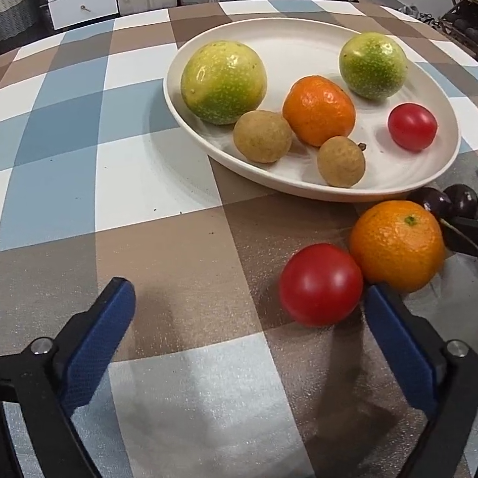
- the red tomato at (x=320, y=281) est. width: 3.8 centimetres
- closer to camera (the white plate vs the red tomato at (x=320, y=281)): The red tomato
